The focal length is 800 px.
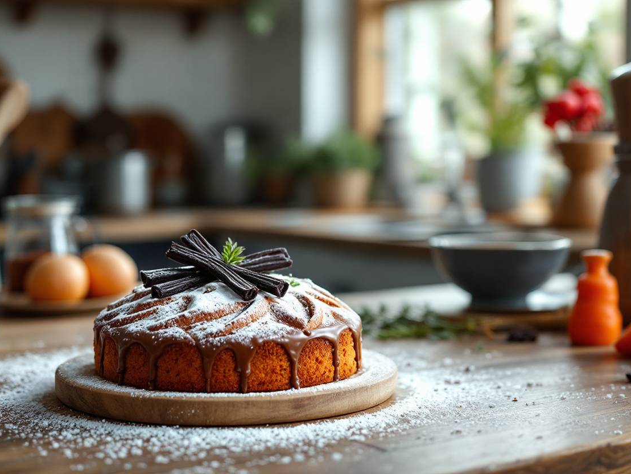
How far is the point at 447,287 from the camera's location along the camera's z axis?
5.63ft

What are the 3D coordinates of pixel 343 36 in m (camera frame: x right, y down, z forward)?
(0.15, -1.05, 4.18)

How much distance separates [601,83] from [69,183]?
8.04 ft

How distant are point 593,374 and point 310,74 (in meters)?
3.33

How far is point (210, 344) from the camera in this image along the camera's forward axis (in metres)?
0.77

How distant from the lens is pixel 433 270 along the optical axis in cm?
237

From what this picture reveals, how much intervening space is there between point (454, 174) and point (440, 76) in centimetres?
94

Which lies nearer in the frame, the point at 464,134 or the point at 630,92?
the point at 630,92

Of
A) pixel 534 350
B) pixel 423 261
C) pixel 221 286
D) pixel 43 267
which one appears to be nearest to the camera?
pixel 221 286

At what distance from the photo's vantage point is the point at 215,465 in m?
0.62

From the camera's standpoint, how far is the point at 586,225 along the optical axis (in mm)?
2515

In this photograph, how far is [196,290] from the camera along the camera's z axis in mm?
864

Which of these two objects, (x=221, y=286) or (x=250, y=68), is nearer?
(x=221, y=286)

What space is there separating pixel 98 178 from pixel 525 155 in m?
1.82

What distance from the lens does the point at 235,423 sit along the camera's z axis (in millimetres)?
736

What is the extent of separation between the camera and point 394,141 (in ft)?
12.6

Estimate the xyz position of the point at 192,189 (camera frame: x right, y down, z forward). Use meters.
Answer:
(-0.69, -0.27, 4.45)

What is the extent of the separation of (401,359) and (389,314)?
1.09ft

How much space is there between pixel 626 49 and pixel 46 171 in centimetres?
299

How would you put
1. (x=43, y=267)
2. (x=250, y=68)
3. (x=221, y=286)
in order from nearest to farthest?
1. (x=221, y=286)
2. (x=43, y=267)
3. (x=250, y=68)

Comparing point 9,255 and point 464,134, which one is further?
point 464,134

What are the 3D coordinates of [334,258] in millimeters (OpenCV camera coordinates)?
(64, 73, 2718)

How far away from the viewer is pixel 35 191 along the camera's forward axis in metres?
3.76
